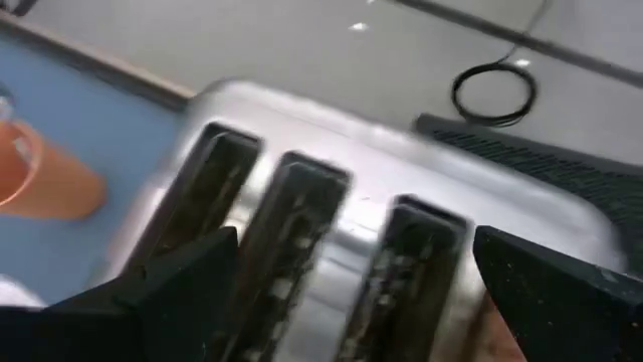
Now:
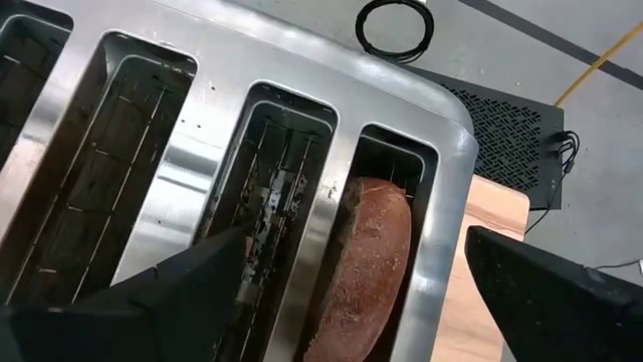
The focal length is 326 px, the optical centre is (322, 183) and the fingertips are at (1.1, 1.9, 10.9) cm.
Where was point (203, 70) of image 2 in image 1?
[360, 183]
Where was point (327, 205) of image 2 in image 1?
[468, 299]
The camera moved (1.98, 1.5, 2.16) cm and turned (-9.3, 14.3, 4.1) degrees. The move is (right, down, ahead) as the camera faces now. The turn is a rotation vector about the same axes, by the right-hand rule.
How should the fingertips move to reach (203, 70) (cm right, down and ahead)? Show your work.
Match in image 1: (360, 183)
Lens distortion: small
With the camera's turn undone = (360, 183) rotated by (9.3, -14.3, -4.1) degrees = (276, 129)
Shift in x = 276 - 203 = 73 px
Pixels from centre = 276 - 322 = -46 px
Depth = (focal length * move right - pixels from centre * move ahead) / shift = (326 * 1.98 - (-46) * 2.16) / 73 = (645.48 - (-99.36)) / 73 = 744.84 / 73 = 10.2 cm
Right of the camera = (x - centre x) * depth / focal length = (203 - 322) * 10.2 / 326 = -3.7 cm
Down from the camera = (y - centre y) * depth / focal length = (70 - 183) * 10.2 / 326 = -3.5 cm
From the fingertips = (right, down, depth) - fingertips = (-3.7, -3.5, 10.2) - (1.1, 1.9, 10.9) = (-4.8, -5.4, -0.7) cm
Is that point where the fingertips would close? no
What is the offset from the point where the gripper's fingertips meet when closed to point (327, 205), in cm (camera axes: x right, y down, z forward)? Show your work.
Match in image 1: (468, 299)
Lens distortion: small
With the camera's turn undone = (468, 299) rotated by (9.3, -14.3, -4.1) degrees = (380, 229)
Shift in x = 380 - 327 = 53 px
Pixels from centre = 380 - 322 = 58 px
Depth = (focal length * move right - pixels from centre * move ahead) / shift = (326 * 1.98 - 58 * 2.16) / 53 = (645.48 - 125.28) / 53 = 520.2 / 53 = 9.8 cm
Right of the camera = (x - centre x) * depth / focal length = (327 - 322) * 9.8 / 326 = 0.2 cm
Down from the camera = (y - centre y) * depth / focal length = (205 - 183) * 9.8 / 326 = 0.7 cm
From the fingertips = (right, down, depth) - fingertips = (0.2, 0.7, 9.8) - (1.1, 1.9, 10.9) = (-0.9, -1.2, -1.1) cm
Is that point where the fingertips would close? maybe
